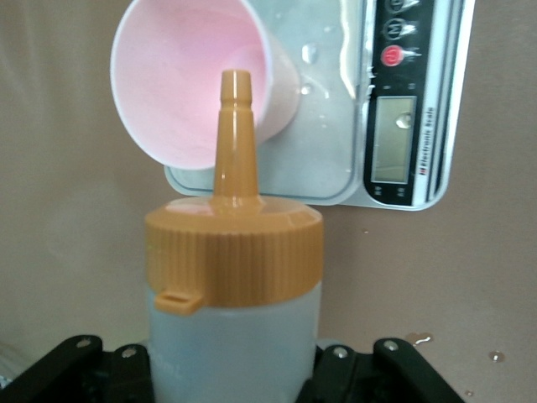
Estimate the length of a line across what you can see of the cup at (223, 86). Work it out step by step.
True span ~ 10.2 cm
Edge pixels: (111, 86), (299, 86)
Span in pixels = 299 - 111 = 188 px
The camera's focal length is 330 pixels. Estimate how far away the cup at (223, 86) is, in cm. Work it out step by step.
Depth = focal length * true span / span in pixels = 330 * 10.2 / 188 = 17.9 cm
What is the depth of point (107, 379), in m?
0.10
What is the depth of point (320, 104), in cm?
20.1
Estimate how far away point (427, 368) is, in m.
0.09
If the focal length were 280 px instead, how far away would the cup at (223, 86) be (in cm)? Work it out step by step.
Depth = focal length * true span / span in pixels = 280 * 10.2 / 188 = 15.2 cm
